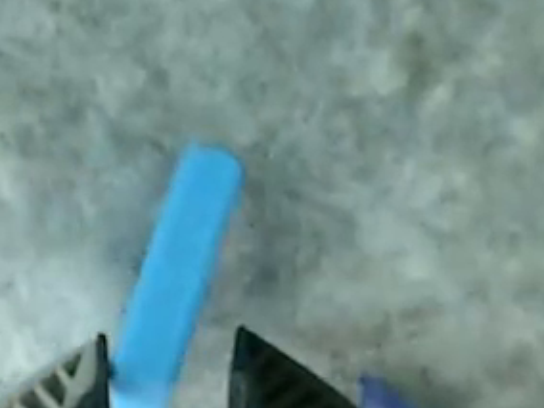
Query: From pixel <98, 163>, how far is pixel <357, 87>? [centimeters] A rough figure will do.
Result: 4
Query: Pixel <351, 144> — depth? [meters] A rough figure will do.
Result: 0.13
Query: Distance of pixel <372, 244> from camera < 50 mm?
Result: no
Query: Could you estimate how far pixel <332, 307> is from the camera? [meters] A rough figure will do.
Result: 0.14
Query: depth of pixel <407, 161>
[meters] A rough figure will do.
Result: 0.13
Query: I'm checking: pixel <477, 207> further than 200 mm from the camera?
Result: no
